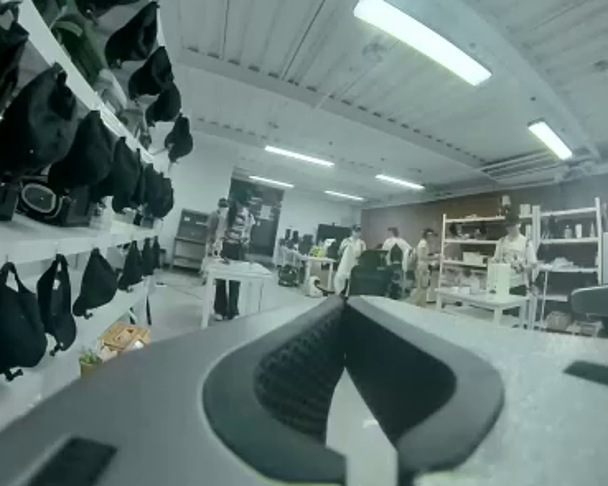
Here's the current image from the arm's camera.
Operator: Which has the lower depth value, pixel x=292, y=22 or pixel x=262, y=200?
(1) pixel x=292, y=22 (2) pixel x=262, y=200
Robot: 1
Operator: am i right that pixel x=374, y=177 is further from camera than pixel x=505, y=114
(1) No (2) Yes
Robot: 2
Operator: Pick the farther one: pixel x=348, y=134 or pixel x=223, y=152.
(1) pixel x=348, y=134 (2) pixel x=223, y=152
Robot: 2
